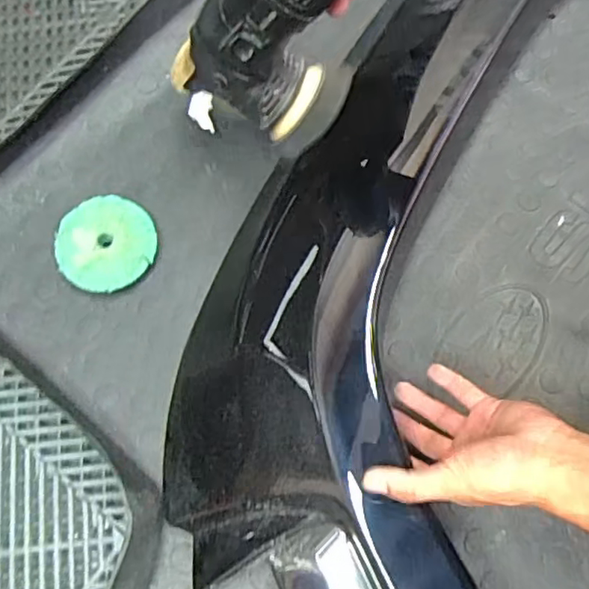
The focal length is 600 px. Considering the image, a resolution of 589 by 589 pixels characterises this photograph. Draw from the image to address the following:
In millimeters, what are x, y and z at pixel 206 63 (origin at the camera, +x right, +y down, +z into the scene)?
(-75, -199, 512)

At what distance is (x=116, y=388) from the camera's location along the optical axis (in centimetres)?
55.5

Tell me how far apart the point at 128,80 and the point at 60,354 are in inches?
11.86

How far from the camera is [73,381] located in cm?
55.5

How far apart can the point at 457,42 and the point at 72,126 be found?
0.395 meters

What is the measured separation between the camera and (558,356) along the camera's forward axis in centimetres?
55.7

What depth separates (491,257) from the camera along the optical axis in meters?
0.593

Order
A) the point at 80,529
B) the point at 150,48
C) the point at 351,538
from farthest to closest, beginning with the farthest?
the point at 150,48
the point at 80,529
the point at 351,538

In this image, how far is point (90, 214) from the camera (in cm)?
59.1

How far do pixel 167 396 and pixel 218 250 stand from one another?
0.500 feet

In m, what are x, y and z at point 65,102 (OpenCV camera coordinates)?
(-0.239, -0.200, 0.623)

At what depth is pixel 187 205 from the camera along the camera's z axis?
0.614 meters

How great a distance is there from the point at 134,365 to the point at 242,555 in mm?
199

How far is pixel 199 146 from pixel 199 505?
0.357 m

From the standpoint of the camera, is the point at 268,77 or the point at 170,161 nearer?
the point at 268,77

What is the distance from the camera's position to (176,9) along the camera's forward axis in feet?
2.163

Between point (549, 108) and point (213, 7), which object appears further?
point (549, 108)

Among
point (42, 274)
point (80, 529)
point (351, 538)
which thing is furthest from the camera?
point (42, 274)

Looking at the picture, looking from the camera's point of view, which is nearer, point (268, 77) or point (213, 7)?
point (213, 7)

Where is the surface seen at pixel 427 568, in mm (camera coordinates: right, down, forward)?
(95, 196, 427)

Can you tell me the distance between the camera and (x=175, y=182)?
2.029 feet

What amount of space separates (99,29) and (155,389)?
42.1 centimetres

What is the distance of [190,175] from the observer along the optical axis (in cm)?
62.1
